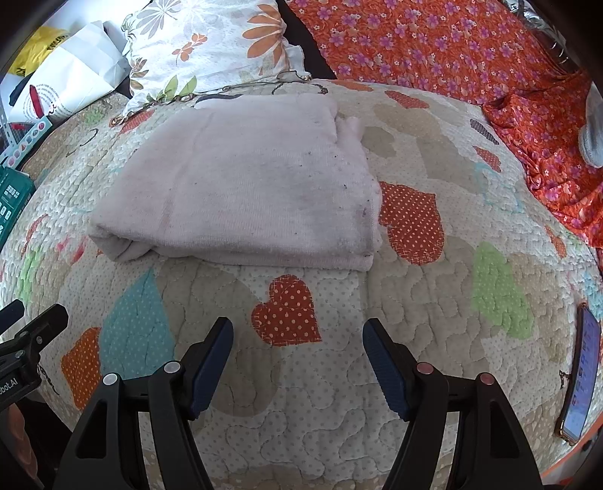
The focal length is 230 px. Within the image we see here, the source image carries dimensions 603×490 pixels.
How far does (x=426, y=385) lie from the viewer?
6.1 centimetres

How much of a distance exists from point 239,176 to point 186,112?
6.21 inches

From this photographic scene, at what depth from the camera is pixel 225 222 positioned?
12.4 cm

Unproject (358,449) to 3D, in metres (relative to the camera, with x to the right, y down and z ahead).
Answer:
(0.033, 0.102, 0.091)

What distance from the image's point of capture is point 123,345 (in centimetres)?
12.0

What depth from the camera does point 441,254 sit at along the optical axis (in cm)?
15.8

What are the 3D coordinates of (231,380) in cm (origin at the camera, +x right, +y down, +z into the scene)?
(-3.7, 6.7, 11.2)

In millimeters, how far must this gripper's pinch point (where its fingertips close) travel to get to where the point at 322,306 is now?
18

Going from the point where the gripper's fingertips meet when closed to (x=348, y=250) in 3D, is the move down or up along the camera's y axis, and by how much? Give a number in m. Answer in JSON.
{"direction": "up", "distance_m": 0.042}

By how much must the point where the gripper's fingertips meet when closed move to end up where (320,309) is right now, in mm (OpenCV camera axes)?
(13, -7, 7)

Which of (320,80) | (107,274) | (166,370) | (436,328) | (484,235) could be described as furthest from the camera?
(320,80)

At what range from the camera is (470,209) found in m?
0.190

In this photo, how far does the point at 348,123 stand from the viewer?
0.203 meters

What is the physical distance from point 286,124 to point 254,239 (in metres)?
0.123

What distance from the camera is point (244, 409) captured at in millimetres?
104

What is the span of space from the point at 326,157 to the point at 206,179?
0.263 ft

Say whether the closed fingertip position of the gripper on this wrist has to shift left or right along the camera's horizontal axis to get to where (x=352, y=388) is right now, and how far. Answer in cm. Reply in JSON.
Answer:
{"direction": "right", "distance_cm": 2.9}

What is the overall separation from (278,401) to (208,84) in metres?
0.516

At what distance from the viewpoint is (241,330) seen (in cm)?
12.9

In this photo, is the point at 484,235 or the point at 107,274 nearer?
the point at 107,274

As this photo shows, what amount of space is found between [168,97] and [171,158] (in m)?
0.369

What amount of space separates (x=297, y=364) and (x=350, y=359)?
0.030 metres

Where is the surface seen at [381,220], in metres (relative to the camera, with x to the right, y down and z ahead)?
(0.068, -0.032, 0.177)

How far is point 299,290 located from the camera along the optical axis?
0.142 m

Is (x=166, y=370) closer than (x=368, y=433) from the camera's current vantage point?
Yes

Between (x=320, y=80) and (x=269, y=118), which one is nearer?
(x=269, y=118)

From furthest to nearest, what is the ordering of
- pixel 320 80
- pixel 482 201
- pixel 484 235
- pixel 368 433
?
pixel 320 80
pixel 482 201
pixel 484 235
pixel 368 433
